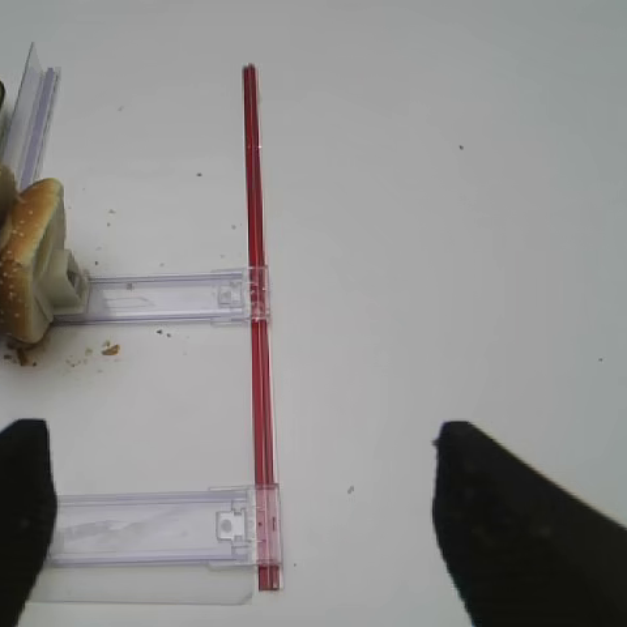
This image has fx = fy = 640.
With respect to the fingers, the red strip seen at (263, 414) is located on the right.
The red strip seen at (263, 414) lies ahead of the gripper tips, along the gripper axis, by 20.6 centimetres.
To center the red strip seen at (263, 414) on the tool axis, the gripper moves 1.1 centimetres to the right and 11.9 centimetres down.
